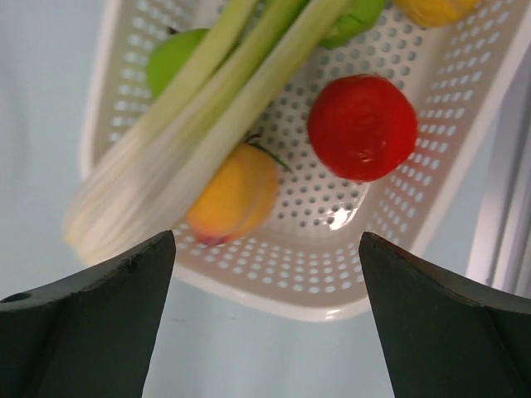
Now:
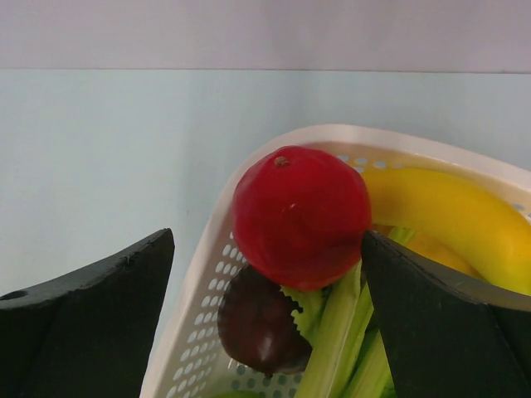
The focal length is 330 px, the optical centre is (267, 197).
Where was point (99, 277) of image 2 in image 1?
on the gripper
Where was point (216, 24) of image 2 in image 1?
out of view
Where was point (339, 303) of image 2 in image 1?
out of view
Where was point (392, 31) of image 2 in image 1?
out of view
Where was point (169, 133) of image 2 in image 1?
out of view
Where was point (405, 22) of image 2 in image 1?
out of view
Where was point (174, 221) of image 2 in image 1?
out of view
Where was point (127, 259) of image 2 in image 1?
on the gripper
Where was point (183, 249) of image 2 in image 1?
out of view
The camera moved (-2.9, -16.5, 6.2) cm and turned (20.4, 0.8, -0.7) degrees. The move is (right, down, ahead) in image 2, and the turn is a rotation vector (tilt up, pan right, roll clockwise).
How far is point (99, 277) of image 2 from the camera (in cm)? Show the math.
Match in image 1: it moves with the camera, so can't triangulate
Depth by eye ≈ 9.2 cm
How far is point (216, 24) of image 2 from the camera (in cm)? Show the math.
Match in image 1: out of view, so can't triangulate
Depth by eye ≈ 26.4 cm
